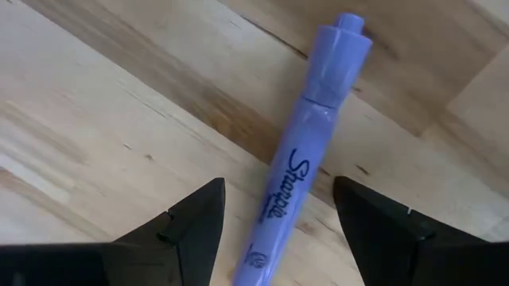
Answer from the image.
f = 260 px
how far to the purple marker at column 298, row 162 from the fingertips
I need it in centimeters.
~2.2 centimeters
